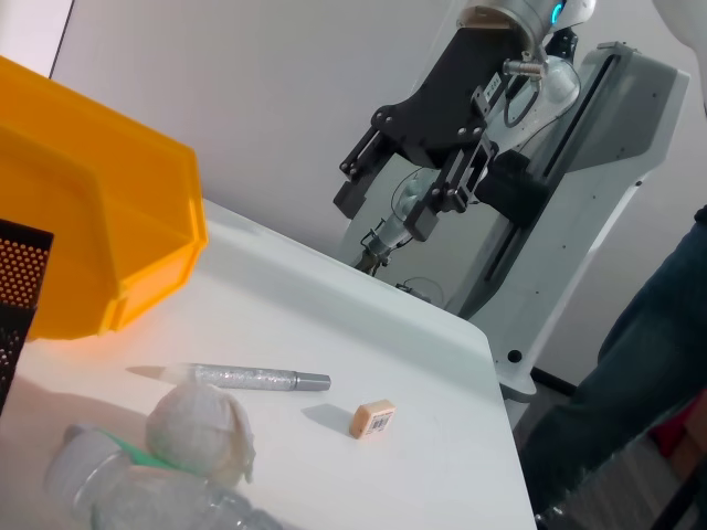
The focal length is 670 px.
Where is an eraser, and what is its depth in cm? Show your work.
Pixel: (373, 417)
Edges: (350, 425), (396, 408)
Size in the image = sqrt((396 - 350)**2 + (425 - 408)**2) = 49 px
Actual size ~ 3.6 cm
Depth = focal length * actual size / size in the image = 670 * 3.6 / 49 = 49.2 cm
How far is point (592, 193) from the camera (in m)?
1.914
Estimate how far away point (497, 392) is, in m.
0.653
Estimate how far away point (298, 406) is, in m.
0.469
